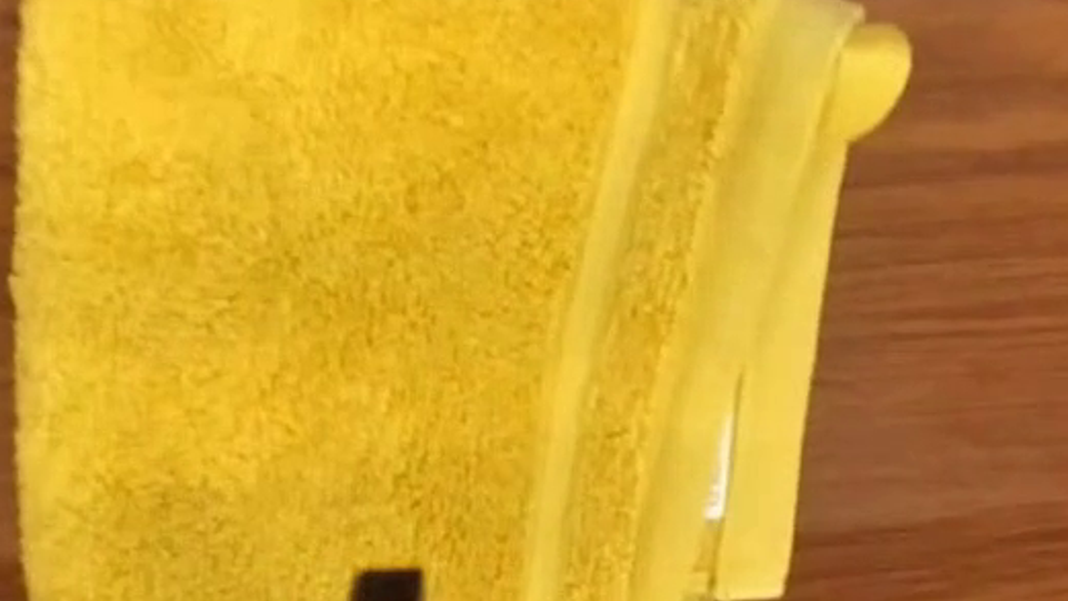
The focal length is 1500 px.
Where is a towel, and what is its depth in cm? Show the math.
Position in the image: (437, 140)
Opposite edges: (14, 261), (810, 371)
Apparent span = √((810 - 14)² + (371 - 261)²) = 804 px
Actual span ≈ 17.8 cm
Distance from the camera = focal length × actual span / apparent span = 1500 × 17.8 / 804 = 33.2 cm
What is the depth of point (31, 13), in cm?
30.0
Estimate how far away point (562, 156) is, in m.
0.317
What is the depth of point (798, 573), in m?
0.398
